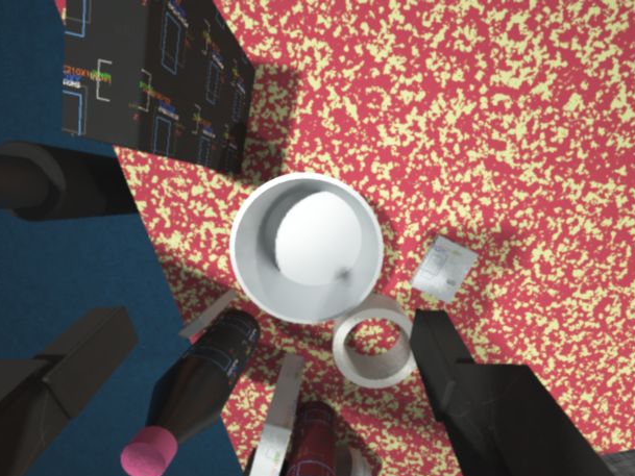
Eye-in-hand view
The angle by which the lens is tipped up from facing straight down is 9 degrees.
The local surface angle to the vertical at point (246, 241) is 4 degrees.
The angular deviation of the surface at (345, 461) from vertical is 0 degrees.
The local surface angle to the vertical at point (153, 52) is 0 degrees.
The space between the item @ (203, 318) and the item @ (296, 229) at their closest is 0.050 m.
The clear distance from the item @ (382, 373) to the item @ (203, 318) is 0.127 m.
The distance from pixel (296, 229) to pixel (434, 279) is 0.175 m.
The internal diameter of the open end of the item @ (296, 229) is 0.132 m.
